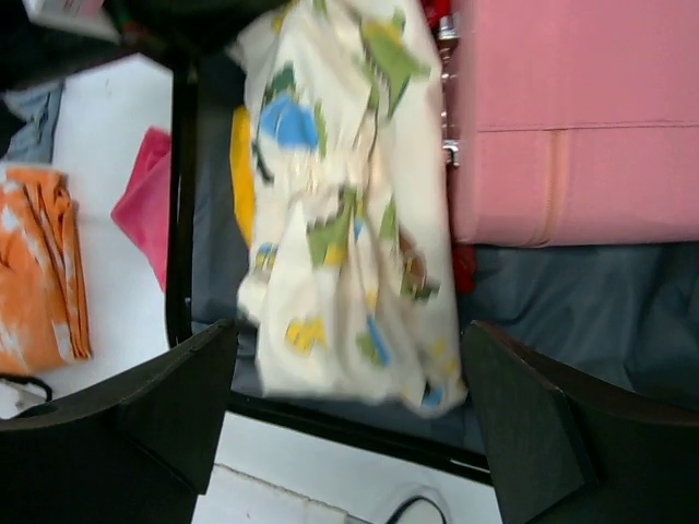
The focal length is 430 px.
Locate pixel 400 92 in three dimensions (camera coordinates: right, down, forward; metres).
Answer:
(0.028, -0.113, 0.275)

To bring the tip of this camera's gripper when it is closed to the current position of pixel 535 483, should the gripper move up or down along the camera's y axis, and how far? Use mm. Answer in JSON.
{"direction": "down", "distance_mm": 25}

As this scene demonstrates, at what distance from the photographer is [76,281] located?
620 mm

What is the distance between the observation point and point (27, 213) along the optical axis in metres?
0.610

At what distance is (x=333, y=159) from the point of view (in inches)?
11.28

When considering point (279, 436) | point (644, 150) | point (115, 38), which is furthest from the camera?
point (279, 436)

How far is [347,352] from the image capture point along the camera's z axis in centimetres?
28.2

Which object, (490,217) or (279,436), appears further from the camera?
(279,436)

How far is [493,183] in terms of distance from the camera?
21.6 cm

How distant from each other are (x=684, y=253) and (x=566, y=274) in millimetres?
74

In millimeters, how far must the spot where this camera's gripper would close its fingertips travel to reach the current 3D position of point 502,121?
135

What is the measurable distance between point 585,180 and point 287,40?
0.697ft

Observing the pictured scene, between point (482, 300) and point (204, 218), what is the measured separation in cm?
25.2

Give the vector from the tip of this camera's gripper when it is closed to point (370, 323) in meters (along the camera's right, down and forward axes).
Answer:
(0.011, 0.015, 0.132)

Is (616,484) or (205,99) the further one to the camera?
(205,99)

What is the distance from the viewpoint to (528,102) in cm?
20.9

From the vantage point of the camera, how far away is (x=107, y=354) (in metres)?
0.604

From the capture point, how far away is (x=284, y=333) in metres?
0.291

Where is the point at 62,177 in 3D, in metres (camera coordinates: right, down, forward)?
(-0.440, -0.135, 0.634)

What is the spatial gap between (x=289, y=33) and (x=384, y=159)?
0.109 metres

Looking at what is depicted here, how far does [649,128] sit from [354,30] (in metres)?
0.188

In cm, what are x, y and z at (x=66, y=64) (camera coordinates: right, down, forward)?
(-19.3, -13.5, 28.2)

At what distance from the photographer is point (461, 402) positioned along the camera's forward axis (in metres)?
0.294

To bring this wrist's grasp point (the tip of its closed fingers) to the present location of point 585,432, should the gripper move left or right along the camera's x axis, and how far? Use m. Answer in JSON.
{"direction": "right", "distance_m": 0.041}

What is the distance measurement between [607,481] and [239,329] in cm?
37.7

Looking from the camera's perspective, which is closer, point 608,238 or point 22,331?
point 608,238

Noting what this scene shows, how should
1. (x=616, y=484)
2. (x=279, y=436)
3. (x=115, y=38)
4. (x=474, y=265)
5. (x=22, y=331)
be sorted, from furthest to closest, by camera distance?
(x=22, y=331) → (x=279, y=436) → (x=474, y=265) → (x=115, y=38) → (x=616, y=484)
